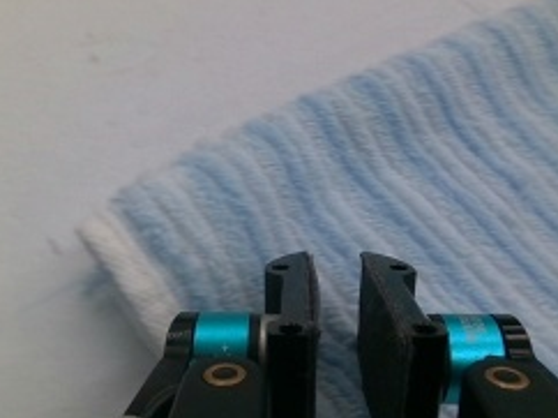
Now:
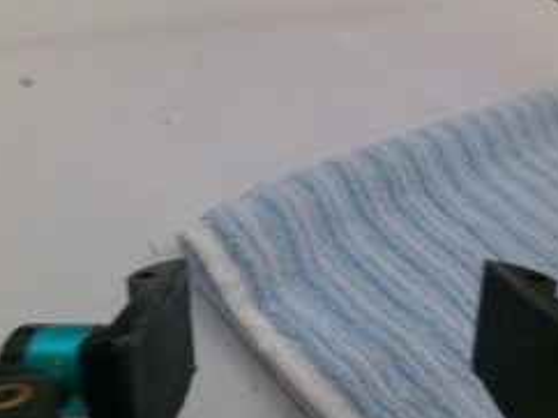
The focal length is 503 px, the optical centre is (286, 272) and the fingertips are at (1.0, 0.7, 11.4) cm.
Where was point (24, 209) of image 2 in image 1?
out of view
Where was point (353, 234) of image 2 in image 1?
[340, 205]
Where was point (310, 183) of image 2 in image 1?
[274, 136]
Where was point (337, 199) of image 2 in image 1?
[315, 158]
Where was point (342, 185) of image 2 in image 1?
[322, 137]
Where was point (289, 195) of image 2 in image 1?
[242, 156]
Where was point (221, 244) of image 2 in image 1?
[135, 238]
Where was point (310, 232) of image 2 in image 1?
[275, 208]
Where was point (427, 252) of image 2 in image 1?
[448, 225]
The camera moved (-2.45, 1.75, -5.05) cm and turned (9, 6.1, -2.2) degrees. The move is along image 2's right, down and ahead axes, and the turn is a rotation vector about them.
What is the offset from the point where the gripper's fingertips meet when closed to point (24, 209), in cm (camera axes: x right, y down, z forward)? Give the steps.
Same point in image 1: out of view, so can't triangulate
Estimated depth ≈ 16.0 cm
Right of the camera = (x - centre x) · depth / focal length = (24 - 286) · 16.0 / 503 = -8.3 cm
Down from the camera = (y - centre y) · depth / focal length = (209 - 272) · 16.0 / 503 = -2.0 cm
Offset = (right, down, depth) - fingertips = (-8.3, -2.0, 16.0) - (1.0, 0.7, 11.4) = (-9.3, -2.7, 4.6) cm
Is that point where the fingertips would close? no
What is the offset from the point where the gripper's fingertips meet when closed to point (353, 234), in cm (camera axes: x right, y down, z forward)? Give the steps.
Same point in image 1: (340, 205)
Lens distortion: small
Without the rotation = (340, 205) rotated by (-9, -6.1, 2.2) degrees = (287, 286)
Disparity in x = 287 - 353 = -66 px
Pixels from centre = 287 - 286 = 1 px
Depth = (focal length · move right - pixels from centre · move ahead) / disparity = (503 · (-2.45) - 1 · (-5.05)) / (-66) = (-1232.35 - (-5.05)) / (-66) = -1227.3 / (-66) = 18.6 cm
Right of the camera = (x - centre x) · depth / focal length = (353 - 286) · 18.6 / 503 = 2.5 cm
Down from the camera = (y - centre y) · depth / focal length = (234 - 272) · 18.6 / 503 = -1.4 cm
Offset = (right, down, depth) - fingertips = (2.5, -1.4, 18.6) - (1.0, 0.7, 11.4) = (1.5, -2.1, 7.2) cm
Is that point where the fingertips would close? no
